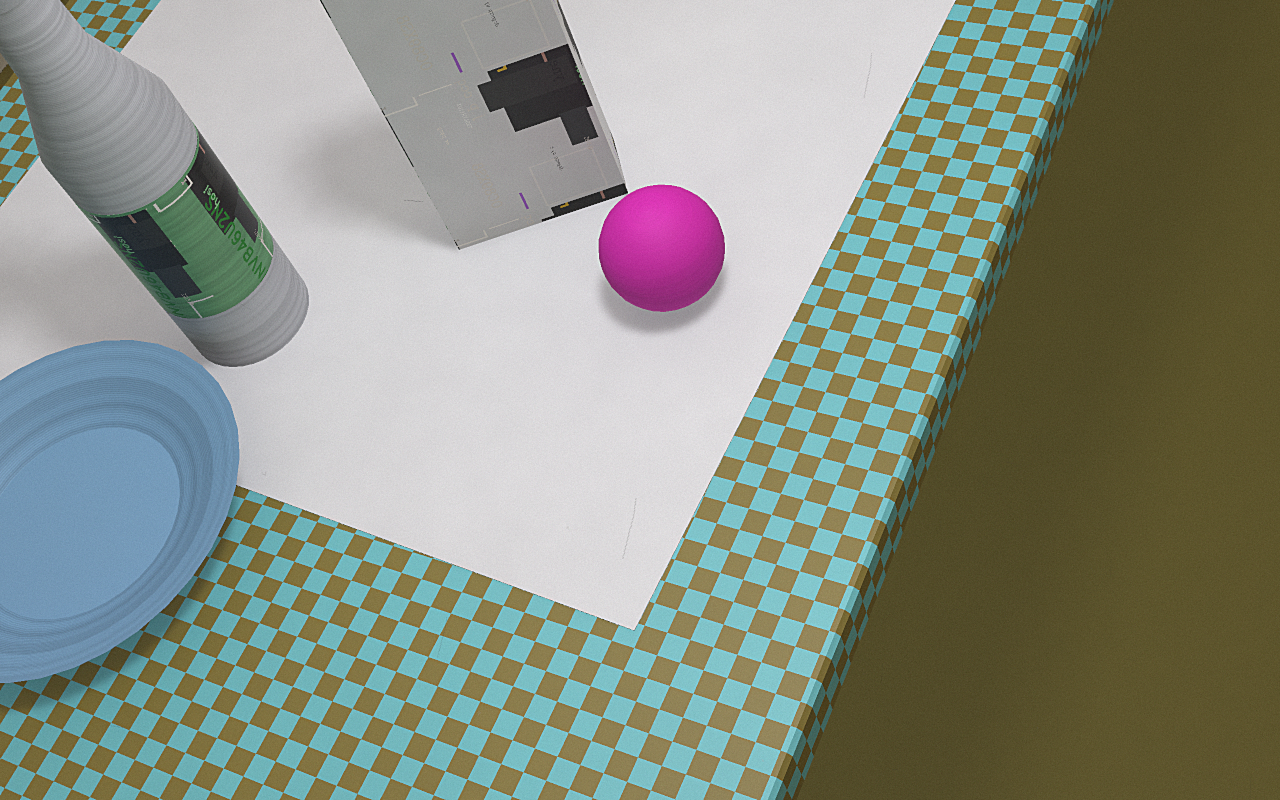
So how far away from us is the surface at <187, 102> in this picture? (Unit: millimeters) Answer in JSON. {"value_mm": 895}
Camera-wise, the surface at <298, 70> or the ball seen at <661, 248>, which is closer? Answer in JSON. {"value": "ball seen at <661, 248>"}
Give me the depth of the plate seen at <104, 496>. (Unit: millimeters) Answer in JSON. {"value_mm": 755}
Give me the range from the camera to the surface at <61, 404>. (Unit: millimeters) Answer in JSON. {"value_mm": 783}
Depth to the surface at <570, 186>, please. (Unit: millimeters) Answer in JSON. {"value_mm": 767}
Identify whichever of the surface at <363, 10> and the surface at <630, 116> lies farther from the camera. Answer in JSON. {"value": "surface at <630, 116>"}
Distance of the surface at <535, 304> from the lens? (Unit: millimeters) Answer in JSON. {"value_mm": 757}
